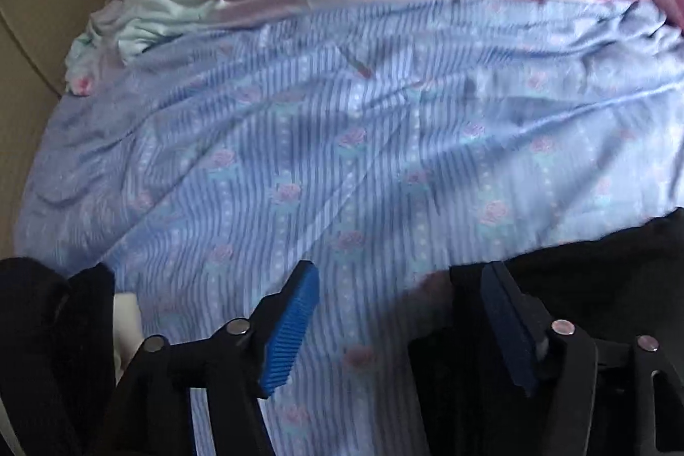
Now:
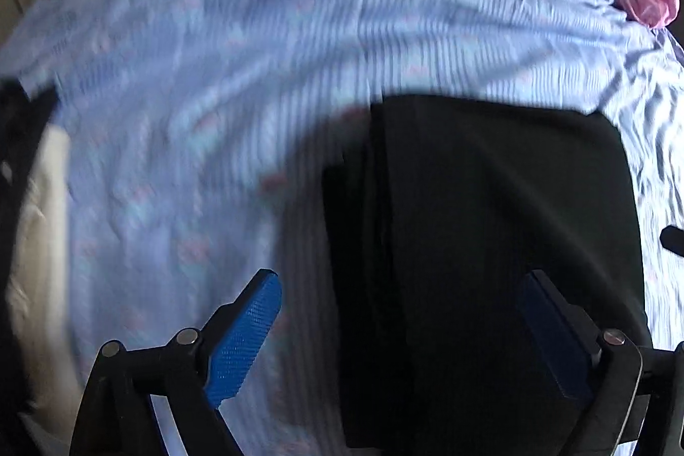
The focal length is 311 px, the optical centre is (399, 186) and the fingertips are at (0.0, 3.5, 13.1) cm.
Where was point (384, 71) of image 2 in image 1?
[458, 219]
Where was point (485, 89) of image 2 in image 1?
[565, 221]
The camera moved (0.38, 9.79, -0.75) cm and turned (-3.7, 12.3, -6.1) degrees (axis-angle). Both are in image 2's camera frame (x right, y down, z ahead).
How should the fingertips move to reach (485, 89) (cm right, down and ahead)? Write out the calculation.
Match in image 1: (565, 221)
Lens distortion: too large to triangulate
Estimated depth ≈ 24.1 cm
Right of the camera ≈ 7.1 cm
Down from the camera ≈ -8.0 cm
From the fingertips = (right, down, depth) − fingertips = (7.1, -8.0, 24.1) − (0.0, 3.5, 13.1) = (7.1, -11.5, 11.0) cm
Would closing now pinch that exact spot? no
